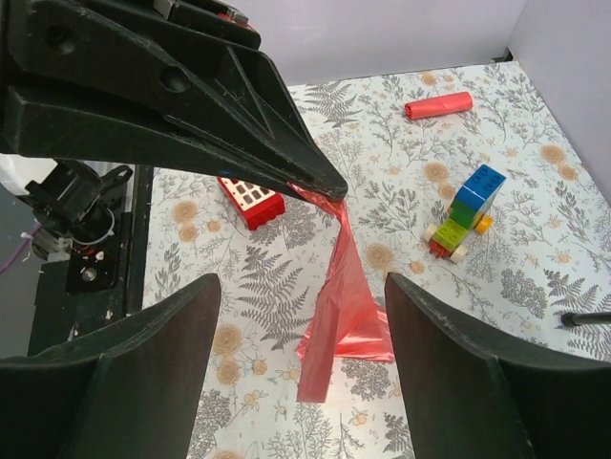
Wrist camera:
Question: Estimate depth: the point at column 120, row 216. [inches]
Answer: 22.9

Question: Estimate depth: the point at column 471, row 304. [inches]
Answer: 19.6

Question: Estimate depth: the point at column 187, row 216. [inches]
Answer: 22.8

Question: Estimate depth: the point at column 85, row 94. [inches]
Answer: 5.0

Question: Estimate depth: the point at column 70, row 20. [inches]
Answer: 4.1

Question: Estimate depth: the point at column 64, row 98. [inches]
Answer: 4.8

